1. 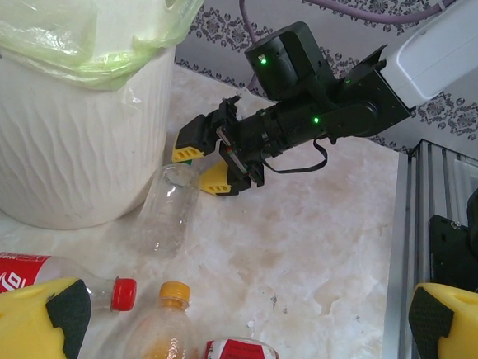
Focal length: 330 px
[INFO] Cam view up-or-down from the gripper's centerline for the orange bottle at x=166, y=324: Down.
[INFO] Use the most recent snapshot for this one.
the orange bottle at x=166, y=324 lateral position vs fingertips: 7.6 centimeters to the left.
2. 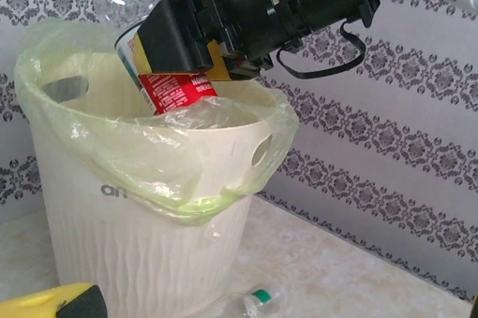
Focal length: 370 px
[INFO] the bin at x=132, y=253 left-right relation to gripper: Left.
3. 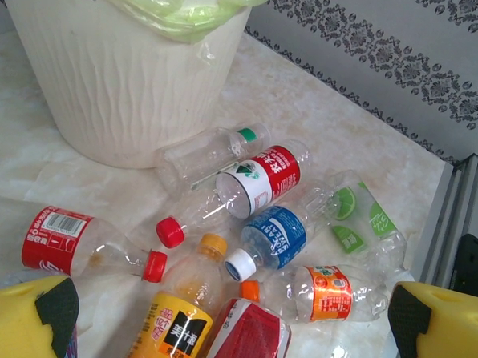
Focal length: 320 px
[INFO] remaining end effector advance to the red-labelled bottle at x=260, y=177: 26.6 centimeters.
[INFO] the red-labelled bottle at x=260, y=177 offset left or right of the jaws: 3.2 centimeters to the right.
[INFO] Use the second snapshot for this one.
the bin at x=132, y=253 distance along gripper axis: 21.8 centimeters.
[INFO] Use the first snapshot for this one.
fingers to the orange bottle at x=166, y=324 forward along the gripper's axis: 13.7 centimeters.
